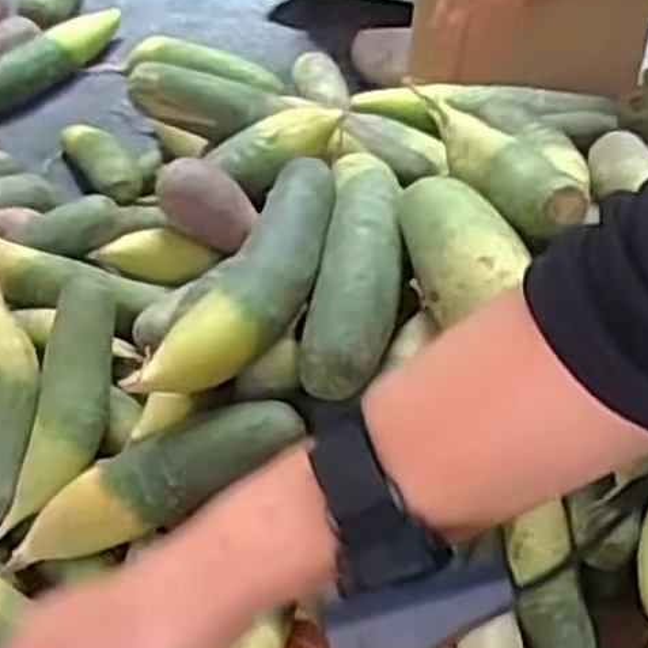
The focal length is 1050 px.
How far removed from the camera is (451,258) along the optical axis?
79.2cm

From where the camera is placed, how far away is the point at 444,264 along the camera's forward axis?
795 mm

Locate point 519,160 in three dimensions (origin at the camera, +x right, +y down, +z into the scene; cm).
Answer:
(15.0, -12.4, 83.3)

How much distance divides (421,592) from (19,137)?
3.469 ft

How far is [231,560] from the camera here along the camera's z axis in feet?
1.223

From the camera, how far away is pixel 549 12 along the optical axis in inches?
43.35

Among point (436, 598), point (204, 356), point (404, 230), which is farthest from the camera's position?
point (404, 230)

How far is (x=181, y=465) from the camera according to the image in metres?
0.758

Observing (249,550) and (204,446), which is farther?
(204,446)

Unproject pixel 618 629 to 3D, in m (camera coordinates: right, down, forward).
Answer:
(0.213, 0.221, 0.752)

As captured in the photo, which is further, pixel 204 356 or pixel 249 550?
pixel 204 356

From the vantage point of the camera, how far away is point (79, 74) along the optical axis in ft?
4.556

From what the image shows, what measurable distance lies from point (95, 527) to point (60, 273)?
0.763 ft

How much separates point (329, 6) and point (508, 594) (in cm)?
118.3

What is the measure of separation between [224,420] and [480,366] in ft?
1.368

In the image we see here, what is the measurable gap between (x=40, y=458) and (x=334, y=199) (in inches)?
12.20

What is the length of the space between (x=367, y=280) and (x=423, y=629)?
0.472 meters

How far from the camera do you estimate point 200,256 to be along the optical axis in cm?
97.0

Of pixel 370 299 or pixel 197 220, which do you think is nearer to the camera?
pixel 370 299

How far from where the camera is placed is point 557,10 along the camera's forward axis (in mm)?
1111

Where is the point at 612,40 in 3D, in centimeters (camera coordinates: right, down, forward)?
(33.2, -32.6, 127.2)

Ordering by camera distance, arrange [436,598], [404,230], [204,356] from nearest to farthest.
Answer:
1. [436,598]
2. [204,356]
3. [404,230]

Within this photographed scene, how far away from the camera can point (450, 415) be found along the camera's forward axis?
1.228 feet
